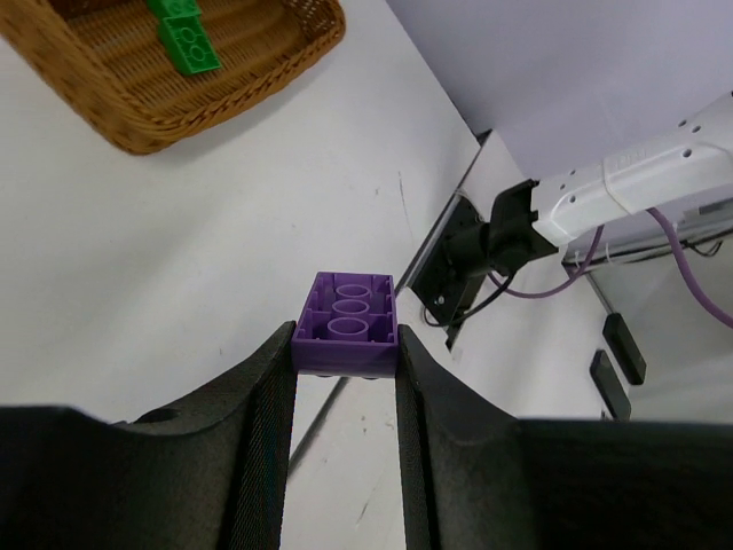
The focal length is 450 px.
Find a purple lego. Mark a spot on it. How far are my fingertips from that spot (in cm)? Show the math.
Where the fingertips would meet: pixel (347, 331), depth ≈ 14.9 cm
Purple lego: pixel (345, 337), depth ≈ 13.6 cm
Ahead = object depth - fingertip depth = 13.6 - 14.9 = -1.3 cm
Right of the fingertips ≈ 0.0 cm
Down from the fingertips ≈ 0.0 cm
Total distance = √(ahead² + right² + down²) = √((-1.3)² + 0.0² + 0.0²) = 1.3 cm
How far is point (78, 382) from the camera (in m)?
0.30
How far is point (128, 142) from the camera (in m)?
0.34
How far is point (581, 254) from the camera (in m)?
0.84
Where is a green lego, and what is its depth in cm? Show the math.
Pixel: (184, 39)
Edge pixels: (168, 54), (206, 35)
Span in pixels = √((206 - 168)² + (54 - 35)²) = 42 px
Actual span ≈ 3.8 cm
Depth = focal length · actual span / span in pixels = 450 · 3.8 / 42 = 40.7 cm
